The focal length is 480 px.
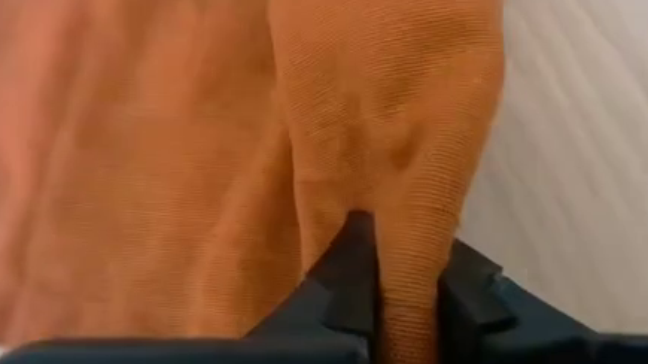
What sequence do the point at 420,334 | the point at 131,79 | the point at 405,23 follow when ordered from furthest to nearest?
the point at 131,79
the point at 405,23
the point at 420,334

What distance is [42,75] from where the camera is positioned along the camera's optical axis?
0.132m

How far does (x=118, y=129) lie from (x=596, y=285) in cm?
12.4

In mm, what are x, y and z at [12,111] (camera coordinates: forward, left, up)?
(132, 84, 19)

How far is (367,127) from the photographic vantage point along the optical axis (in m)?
0.108

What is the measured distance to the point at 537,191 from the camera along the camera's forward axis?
0.113 meters

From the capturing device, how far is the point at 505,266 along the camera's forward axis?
0.110 metres

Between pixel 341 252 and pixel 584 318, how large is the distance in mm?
62

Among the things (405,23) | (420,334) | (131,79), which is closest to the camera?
(420,334)

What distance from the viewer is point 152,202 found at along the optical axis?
0.123 metres

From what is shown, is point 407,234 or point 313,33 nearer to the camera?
point 407,234

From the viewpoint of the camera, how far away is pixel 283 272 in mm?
116

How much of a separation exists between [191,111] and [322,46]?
40 millimetres

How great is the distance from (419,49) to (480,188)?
0.119 feet

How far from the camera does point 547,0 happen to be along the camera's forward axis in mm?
122

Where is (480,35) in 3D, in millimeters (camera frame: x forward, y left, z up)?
(101, -34, 32)

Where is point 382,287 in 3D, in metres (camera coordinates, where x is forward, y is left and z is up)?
(0.080, -0.010, -0.017)

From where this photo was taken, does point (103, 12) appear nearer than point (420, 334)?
No

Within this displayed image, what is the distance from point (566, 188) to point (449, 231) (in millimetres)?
45

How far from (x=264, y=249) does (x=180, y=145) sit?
0.117 ft

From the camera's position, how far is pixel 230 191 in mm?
121

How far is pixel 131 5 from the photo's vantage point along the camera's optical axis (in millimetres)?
134

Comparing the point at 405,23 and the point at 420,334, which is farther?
the point at 405,23
